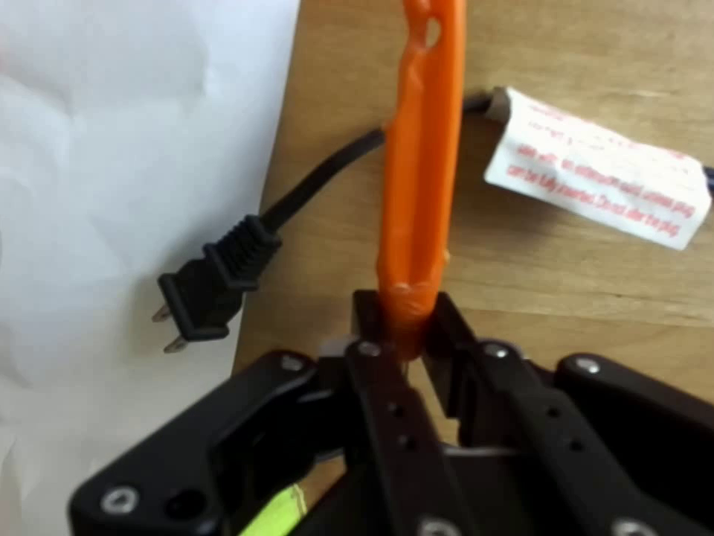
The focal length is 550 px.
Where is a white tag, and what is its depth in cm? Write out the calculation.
Position in the image: (634, 184)
Edge pixels: (579, 213), (609, 130)
Apparent span = sqrt((609 - 579)^2 + (213 - 130)^2) = 88 px
True span: about 2.5 cm
Depth = focal length * true span / apparent span = 550 * 2.5 / 88 = 15.6 cm
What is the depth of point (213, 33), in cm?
14.6
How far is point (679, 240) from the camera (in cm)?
15.7
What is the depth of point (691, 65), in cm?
16.3
